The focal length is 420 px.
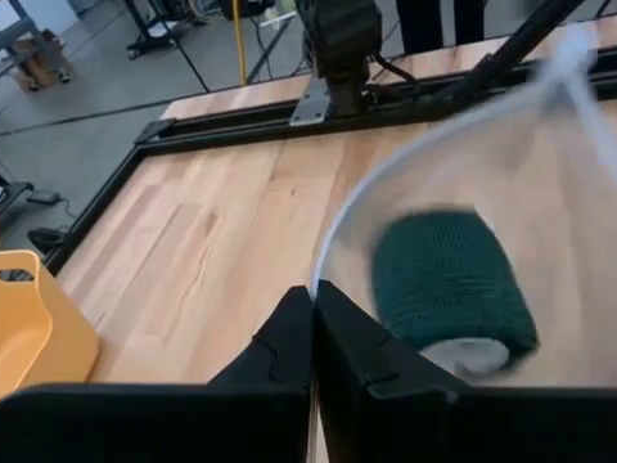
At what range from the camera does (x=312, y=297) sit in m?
0.098

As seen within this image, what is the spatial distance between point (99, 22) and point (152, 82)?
7.805ft

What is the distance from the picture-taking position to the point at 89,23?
4.967m

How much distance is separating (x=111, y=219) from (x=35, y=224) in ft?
7.323

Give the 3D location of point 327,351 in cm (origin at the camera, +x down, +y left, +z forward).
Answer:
(2.4, -0.3, 8.2)

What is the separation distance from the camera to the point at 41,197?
2.511 meters

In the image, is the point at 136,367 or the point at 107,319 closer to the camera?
the point at 136,367

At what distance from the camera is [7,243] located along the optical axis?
2.294 metres

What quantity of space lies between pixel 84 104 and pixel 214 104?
3541 mm

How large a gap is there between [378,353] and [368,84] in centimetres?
52.3

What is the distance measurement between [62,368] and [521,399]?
1.369ft

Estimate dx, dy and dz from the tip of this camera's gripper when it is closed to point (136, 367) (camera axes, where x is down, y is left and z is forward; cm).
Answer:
(11.2, 16.7, 28.0)

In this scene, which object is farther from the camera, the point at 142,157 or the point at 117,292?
the point at 142,157

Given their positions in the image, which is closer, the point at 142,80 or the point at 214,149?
the point at 214,149

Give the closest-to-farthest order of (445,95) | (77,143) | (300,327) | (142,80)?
(300,327) → (445,95) → (77,143) → (142,80)

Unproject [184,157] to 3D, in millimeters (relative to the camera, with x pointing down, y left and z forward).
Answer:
(-117, 198, 650)

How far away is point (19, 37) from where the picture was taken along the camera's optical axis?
371.5 cm

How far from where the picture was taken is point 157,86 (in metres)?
3.362

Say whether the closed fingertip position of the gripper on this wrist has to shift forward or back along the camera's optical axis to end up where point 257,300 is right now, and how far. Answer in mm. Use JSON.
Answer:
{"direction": "forward", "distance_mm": 296}

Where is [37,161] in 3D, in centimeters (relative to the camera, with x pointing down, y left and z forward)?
(-54.1, 209.0, 303.1)

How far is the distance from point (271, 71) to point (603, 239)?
2.770m

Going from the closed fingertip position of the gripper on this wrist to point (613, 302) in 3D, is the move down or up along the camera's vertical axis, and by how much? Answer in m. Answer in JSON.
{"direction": "down", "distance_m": 0.031}

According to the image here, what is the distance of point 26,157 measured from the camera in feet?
10.379

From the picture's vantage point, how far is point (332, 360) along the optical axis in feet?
0.258

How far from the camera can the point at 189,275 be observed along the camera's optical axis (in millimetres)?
459

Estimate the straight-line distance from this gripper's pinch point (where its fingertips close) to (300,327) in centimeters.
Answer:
3.1

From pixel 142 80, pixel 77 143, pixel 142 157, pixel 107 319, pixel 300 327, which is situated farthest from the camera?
pixel 142 80
